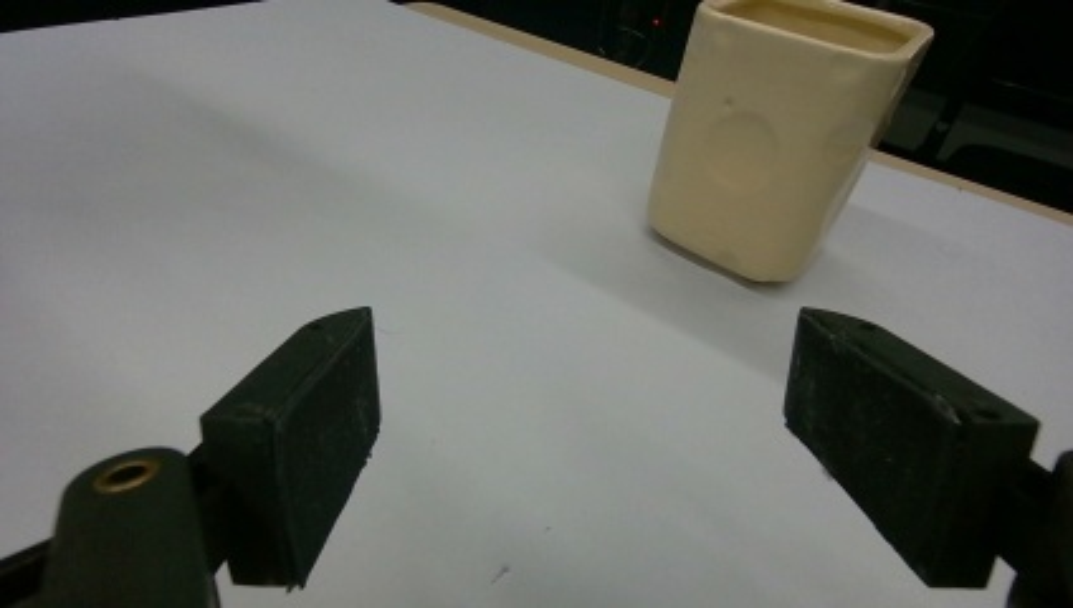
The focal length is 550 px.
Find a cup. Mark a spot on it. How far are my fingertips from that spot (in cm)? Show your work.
Where the fingertips would meet: at (578, 335), depth: about 11.2 cm
Cup: at (773, 140), depth: about 21.8 cm
Ahead = object depth - fingertip depth = 21.8 - 11.2 = 10.6 cm
Right of the fingertips: about 8.6 cm
Down from the fingertips: about -7.1 cm
Straight-line distance = sqrt(ahead^2 + right^2 + down^2) = sqrt(10.6^2 + 8.6^2 + (-7.1)^2) = 15.4 cm
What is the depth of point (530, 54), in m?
0.495
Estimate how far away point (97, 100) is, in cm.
34.3
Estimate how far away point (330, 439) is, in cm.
7.6
